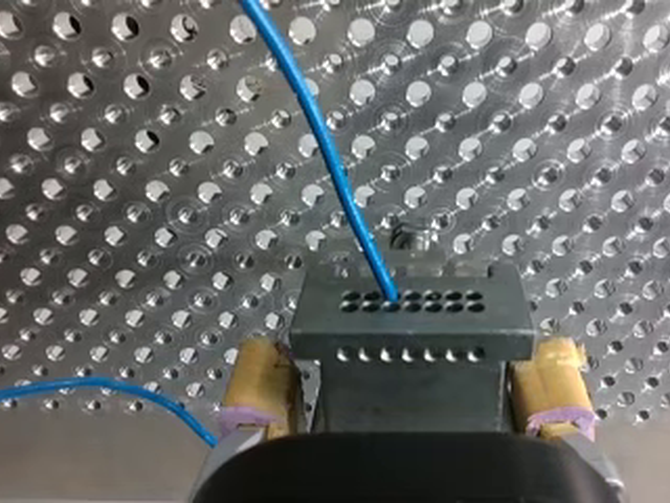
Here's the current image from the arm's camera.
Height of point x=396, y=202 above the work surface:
0.0 in
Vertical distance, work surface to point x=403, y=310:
4.8 in
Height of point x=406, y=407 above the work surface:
5.1 in
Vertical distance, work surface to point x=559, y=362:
4.9 in
